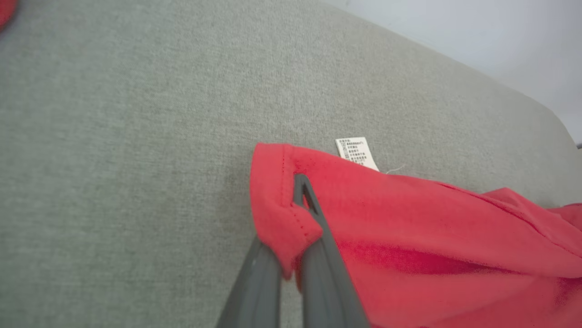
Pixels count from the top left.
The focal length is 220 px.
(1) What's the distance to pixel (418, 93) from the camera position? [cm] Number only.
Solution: 21.7
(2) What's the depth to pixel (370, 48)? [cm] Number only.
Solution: 21.9
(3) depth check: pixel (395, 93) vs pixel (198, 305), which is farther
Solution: pixel (395, 93)
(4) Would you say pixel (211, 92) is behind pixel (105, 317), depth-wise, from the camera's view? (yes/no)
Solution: yes
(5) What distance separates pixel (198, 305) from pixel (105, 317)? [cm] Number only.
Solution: 3.5
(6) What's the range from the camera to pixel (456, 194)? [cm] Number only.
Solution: 14.6
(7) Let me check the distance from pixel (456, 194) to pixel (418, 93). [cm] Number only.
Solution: 11.5
